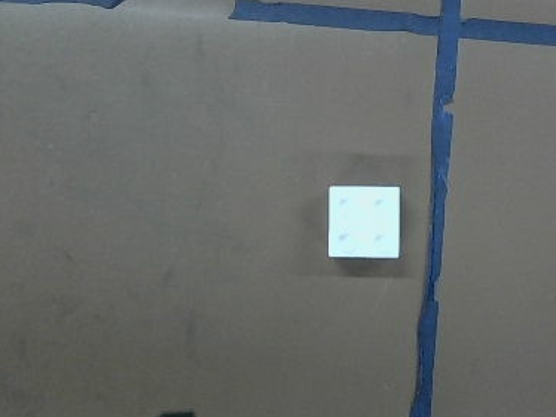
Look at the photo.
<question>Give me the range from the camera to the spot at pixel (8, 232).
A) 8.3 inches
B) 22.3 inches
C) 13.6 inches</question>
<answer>C</answer>
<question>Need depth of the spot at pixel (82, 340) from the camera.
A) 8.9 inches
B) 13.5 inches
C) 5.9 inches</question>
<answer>B</answer>
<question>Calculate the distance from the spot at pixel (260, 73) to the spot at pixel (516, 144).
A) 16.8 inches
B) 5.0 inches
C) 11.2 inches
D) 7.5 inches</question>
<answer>B</answer>
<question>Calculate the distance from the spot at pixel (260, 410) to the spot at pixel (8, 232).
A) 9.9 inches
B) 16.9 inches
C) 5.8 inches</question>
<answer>C</answer>
